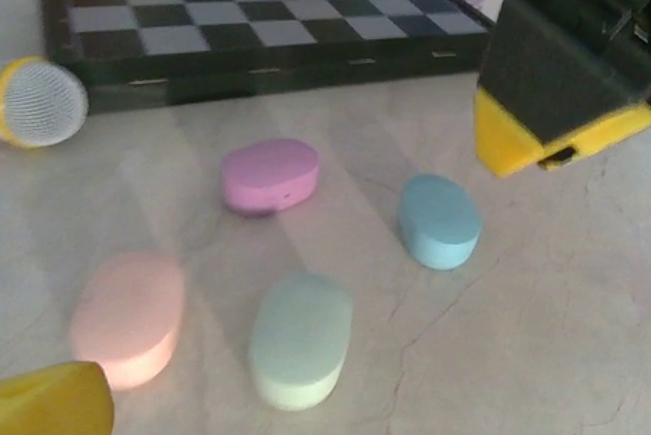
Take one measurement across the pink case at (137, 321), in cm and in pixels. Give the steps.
Actual span: about 4.4 cm
Opposite edges: (80, 298), (178, 338)
Span in pixels = sqrt((178 - 80)^2 + (338 - 298)^2) = 106 px
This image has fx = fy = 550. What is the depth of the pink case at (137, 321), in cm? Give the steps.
Depth = focal length * actual span / span in pixels = 550 * 4.4 / 106 = 22.8 cm
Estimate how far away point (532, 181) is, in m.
0.386
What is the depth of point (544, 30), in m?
0.192
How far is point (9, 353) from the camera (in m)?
0.228
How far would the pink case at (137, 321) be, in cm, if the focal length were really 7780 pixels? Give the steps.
Depth = focal length * actual span / span in pixels = 7780 * 4.4 / 106 = 322.9 cm
